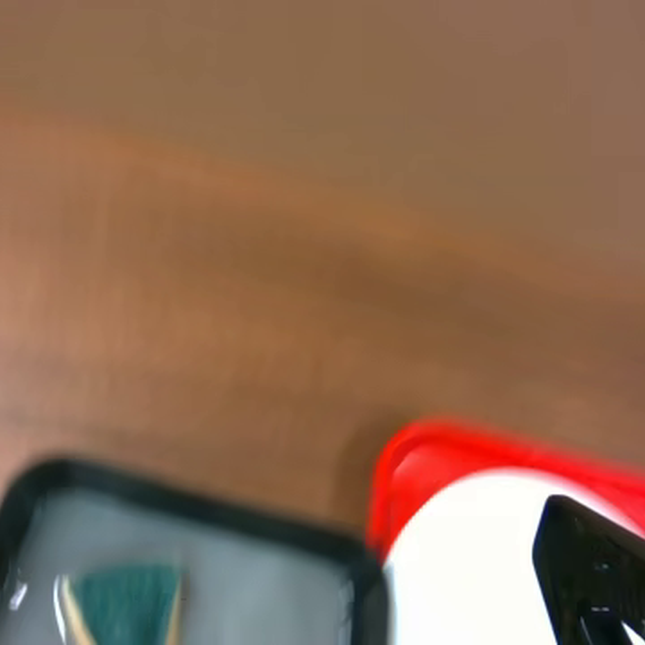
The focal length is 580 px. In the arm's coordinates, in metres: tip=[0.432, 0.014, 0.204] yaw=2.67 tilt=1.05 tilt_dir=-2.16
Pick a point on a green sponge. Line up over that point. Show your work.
Green sponge: at (122, 599)
Where the gripper would land: (154, 642)
Gap right in the image ≈ -0.018 m
Gap up in the image ≈ 0.015 m
Image right, in the arm's axes = (cos(yaw), sin(yaw)) = (cos(2.67), sin(2.67)) = (-0.891, 0.454)
Image up, in the arm's axes = (-sin(yaw), cos(yaw)) = (-0.454, -0.891)
Move = gap right × image right + gap up × image up = -0.018 × (-0.891, 0.454) + 0.015 × (-0.454, -0.891) = (0.009, -0.022) m
New position = tip + move = (0.432, 0.014) + (0.009, -0.022) = (0.441, -0.008) m
Distance to move = √(0.009² + (-0.022)²) = 0.024 m
Already lined up (within 0.02 m)? 0.024 ≥ 0.02, so no
